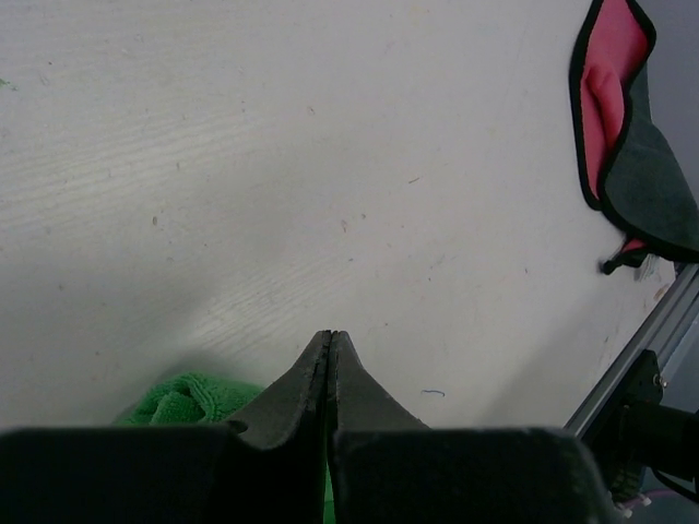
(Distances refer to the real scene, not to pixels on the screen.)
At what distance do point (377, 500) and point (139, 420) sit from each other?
7.23 inches

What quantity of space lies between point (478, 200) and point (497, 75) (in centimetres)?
10.0

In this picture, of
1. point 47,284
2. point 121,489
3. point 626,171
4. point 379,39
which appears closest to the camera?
point 121,489

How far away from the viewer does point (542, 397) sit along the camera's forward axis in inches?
14.81

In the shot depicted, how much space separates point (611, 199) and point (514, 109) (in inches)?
6.50

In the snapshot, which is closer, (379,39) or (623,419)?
(379,39)

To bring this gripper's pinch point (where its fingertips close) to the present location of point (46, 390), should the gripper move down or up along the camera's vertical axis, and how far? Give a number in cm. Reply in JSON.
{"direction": "down", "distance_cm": 2.5}

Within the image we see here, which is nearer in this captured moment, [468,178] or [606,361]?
[468,178]

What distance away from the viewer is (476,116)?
1.026 ft

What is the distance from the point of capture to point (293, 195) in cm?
22.7

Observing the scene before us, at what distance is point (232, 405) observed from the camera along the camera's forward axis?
17.5cm

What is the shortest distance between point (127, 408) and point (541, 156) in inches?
13.87

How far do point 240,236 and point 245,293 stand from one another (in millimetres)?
28

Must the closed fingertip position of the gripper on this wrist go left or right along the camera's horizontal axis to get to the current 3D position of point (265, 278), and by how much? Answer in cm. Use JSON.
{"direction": "left", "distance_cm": 3.8}

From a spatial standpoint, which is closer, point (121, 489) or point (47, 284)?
point (121, 489)

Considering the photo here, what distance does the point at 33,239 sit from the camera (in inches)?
6.38

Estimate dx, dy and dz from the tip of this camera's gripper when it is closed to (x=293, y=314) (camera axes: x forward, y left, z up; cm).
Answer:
(8.0, 2.6, -0.2)

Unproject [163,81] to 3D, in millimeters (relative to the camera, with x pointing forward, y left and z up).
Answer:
(188, 86, 82)

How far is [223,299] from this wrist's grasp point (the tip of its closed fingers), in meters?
0.081

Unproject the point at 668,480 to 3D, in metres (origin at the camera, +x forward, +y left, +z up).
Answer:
(0.415, -0.308, -0.212)

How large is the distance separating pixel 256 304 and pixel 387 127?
0.135 meters

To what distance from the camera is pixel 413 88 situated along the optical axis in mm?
275

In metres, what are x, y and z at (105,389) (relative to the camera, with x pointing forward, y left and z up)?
(0.177, 0.106, -0.052)

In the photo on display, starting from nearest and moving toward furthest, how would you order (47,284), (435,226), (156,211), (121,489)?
(121,489), (47,284), (156,211), (435,226)

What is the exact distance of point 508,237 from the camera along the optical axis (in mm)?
340

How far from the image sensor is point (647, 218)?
1.450 ft

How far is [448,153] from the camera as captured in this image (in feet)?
0.972
